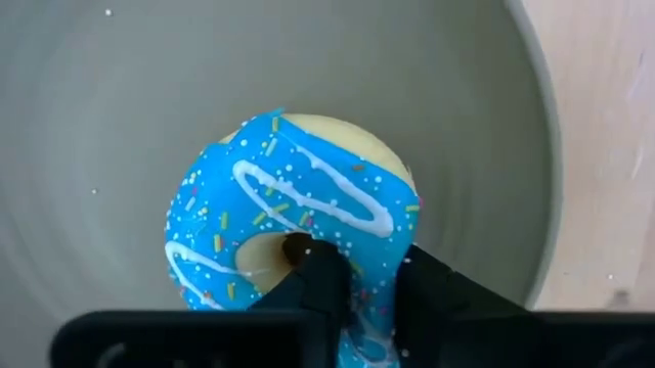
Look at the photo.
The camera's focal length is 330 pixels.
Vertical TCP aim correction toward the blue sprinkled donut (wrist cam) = Up.
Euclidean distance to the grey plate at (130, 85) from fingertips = 9.2 centimeters.
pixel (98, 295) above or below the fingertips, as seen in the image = Below.
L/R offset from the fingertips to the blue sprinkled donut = Left 2.4 centimeters.
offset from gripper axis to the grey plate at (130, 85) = Left 7.6 centimeters, then up 4.9 centimeters.
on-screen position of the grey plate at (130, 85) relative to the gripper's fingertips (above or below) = Above.
